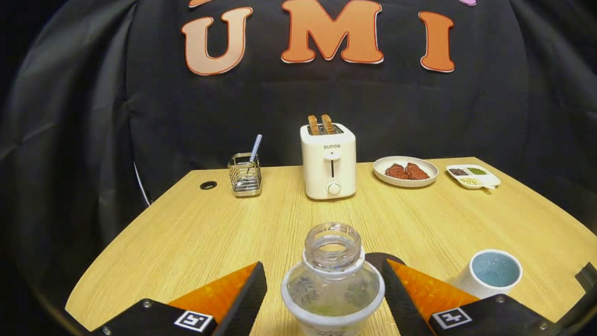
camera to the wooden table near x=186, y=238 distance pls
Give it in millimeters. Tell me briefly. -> Maybe 360 mm.
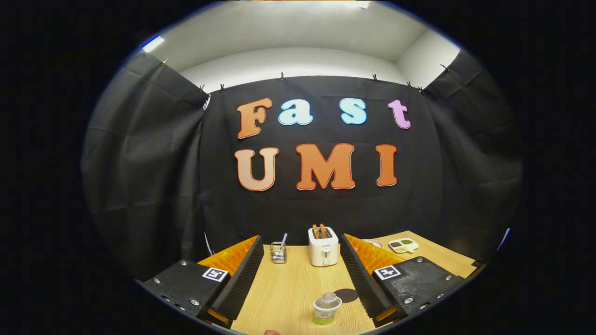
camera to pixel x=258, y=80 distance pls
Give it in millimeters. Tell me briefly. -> Maybe 925 mm.
